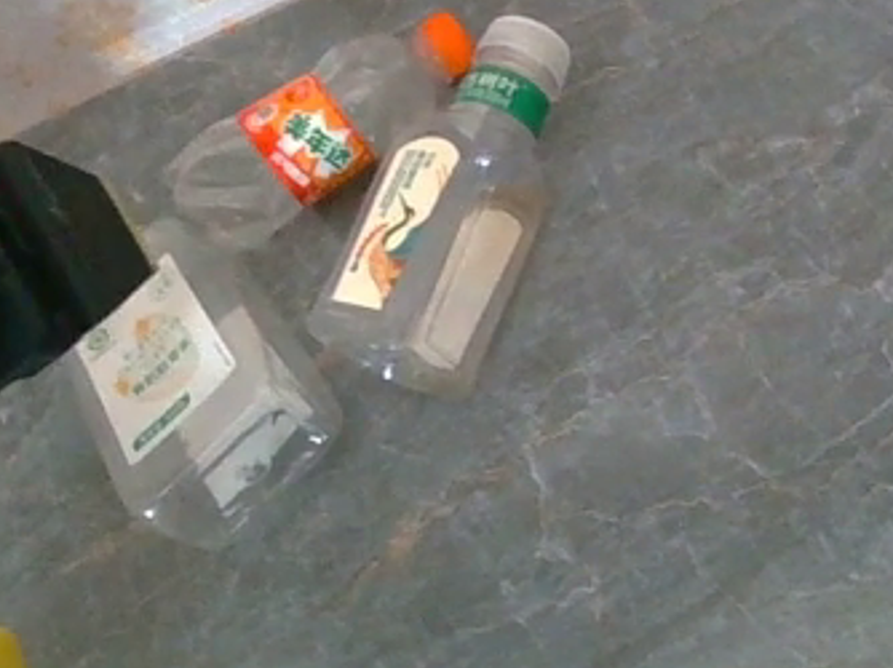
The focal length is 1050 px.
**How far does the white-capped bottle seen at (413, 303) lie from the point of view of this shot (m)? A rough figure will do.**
0.40

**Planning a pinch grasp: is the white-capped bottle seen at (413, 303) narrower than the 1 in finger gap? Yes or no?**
No

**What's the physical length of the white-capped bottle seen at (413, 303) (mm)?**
163

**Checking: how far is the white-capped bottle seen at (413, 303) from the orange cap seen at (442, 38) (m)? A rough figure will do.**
0.16

